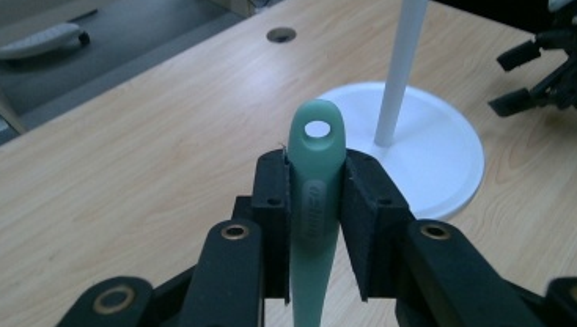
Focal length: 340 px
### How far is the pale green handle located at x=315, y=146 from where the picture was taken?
~9.4 cm.

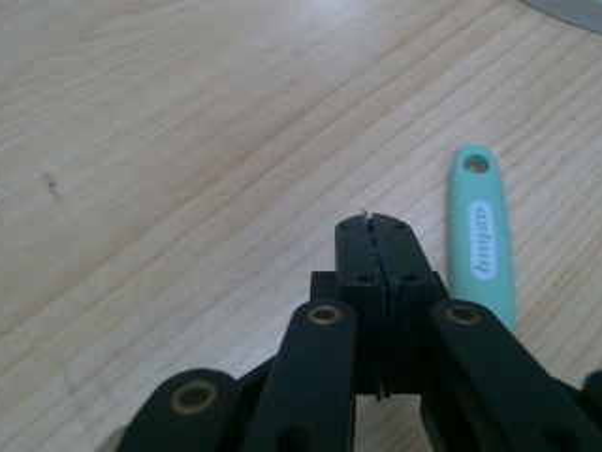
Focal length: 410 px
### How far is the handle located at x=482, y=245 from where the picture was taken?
~11.7 cm.

